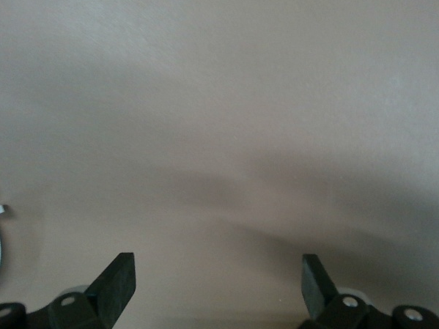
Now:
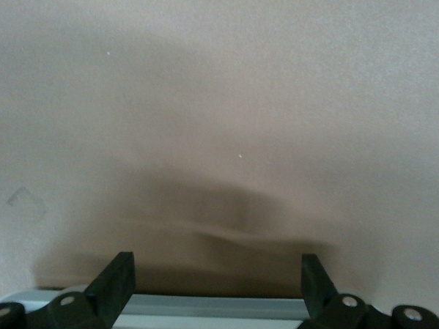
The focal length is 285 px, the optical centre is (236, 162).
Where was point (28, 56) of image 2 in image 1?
[232, 302]
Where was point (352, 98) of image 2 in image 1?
hidden
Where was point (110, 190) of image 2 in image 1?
out of view
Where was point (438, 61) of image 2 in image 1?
out of view
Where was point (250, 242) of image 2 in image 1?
out of view
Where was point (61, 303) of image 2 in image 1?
on the gripper
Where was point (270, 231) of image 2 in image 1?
out of view
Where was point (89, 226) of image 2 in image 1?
out of view
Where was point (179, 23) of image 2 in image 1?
hidden
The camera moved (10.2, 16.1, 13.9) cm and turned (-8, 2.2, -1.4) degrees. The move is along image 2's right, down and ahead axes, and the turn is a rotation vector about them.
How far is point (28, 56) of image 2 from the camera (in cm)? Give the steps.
Same point in image 1: (232, 302)
Lens distortion: small
Without the rotation = (232, 302) rotated by (8, -2.2, 1.4) degrees = (219, 255)
Disparity in y = 255 - 56 = 199 px
Pixels from centre = 255 - 162 = 93 px
Depth = (focal length * move down - pixels from centre * move ahead) / disparity = (285 * 16.1 - 93 * 13.9) / 199 = (4588.5 - 1292.7) / 199 = 3295.8 / 199 = 16.6 cm
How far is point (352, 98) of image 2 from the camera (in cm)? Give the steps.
Same point in image 1: hidden, so can't triangulate
Depth ≈ 16.7 cm
